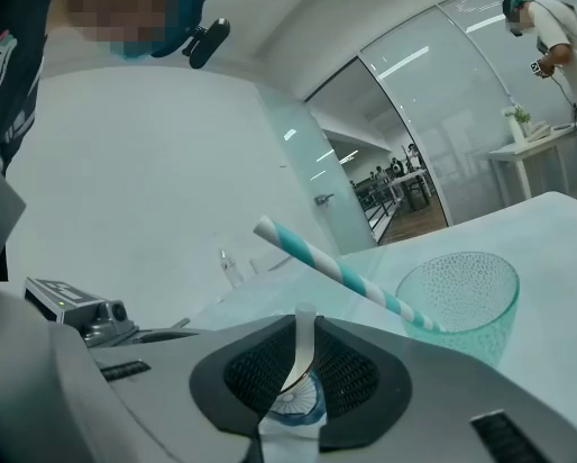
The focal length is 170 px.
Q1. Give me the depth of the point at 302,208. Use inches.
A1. Roughly 53 in.

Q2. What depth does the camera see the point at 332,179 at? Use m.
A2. Roughly 1.75 m.

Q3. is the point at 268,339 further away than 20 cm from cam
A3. No.

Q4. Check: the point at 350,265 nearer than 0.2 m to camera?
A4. No.

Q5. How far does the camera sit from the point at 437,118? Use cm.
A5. Roughly 103 cm.

